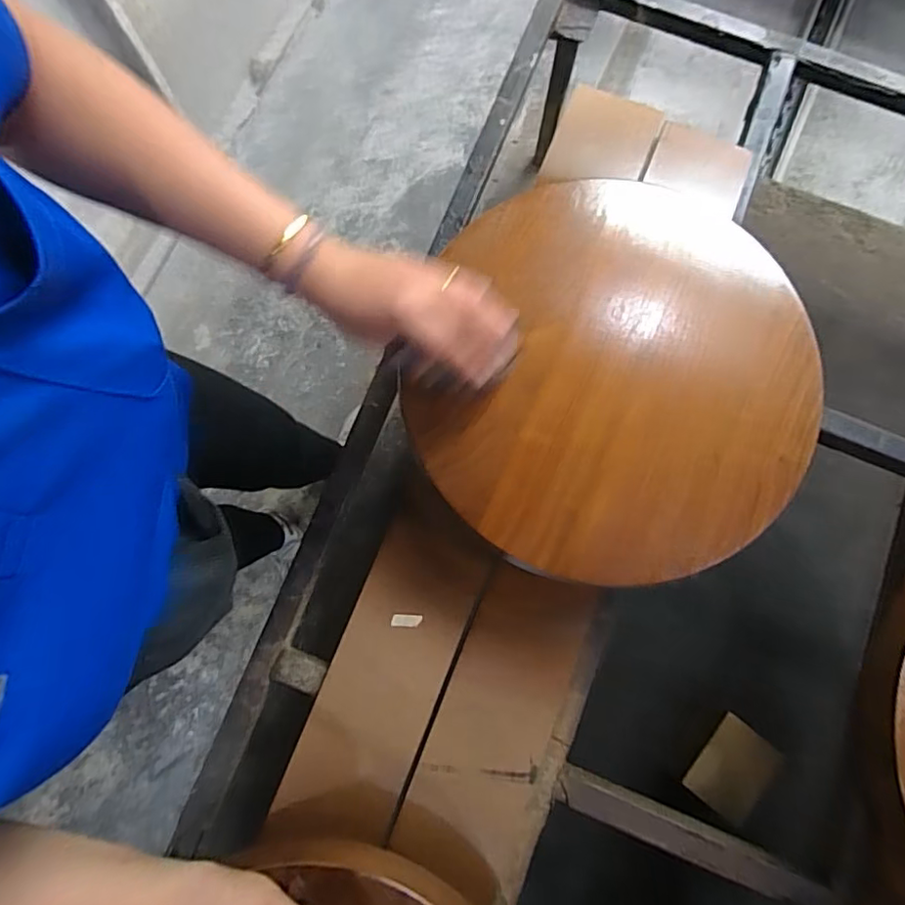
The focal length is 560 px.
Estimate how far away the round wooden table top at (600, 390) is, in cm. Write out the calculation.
Opposite edges: (402, 384), (823, 382)
Physical size ≈ 41.5 cm
Size in pixels = √((823 - 402)² + (384 - 382)²) = 421 px
Depth = focal length · physical size / size in pixels = 560 · 41.5 / 421 = 55.2 cm
